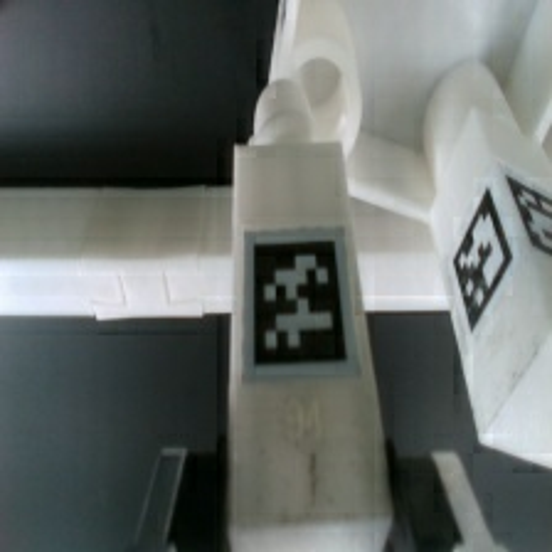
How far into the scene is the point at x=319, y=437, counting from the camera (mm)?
74 mm
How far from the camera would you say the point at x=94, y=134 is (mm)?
180 mm
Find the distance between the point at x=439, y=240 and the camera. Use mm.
147 mm
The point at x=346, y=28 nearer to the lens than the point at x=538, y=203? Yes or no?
no
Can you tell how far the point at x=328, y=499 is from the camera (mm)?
70 mm
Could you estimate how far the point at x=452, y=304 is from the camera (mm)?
135 mm
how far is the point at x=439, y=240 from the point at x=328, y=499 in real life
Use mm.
97 mm
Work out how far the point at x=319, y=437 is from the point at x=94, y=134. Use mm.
151 mm
